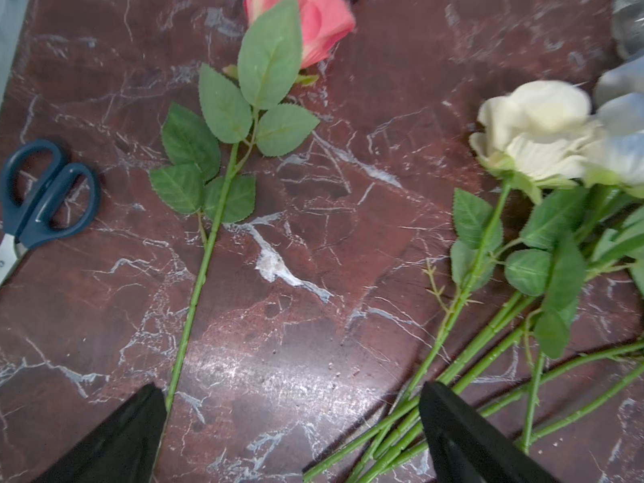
lateral offset of the green stem at column 532, row 401 from the gripper fingers in mm? -> 197 mm to the right
To get the pink tulip bud at column 329, row 22 straight ahead of the gripper, up or down in its camera view? -> up
Tell me the sideways distance I'd have to cover to line up with the pink tulip bud at column 329, row 22. (Unit: mm) -> 24 mm to the right
On the wrist camera, does the arm need to shift up or down to be pointed dead at the green stem at column 532, row 401? -> down
Distance the end effector must still advance to draw even with the green stem at column 532, row 401 in mm? -> 79 mm
After going 90 mm forward, am I still short of the pink tulip bud at column 329, row 22? -> yes
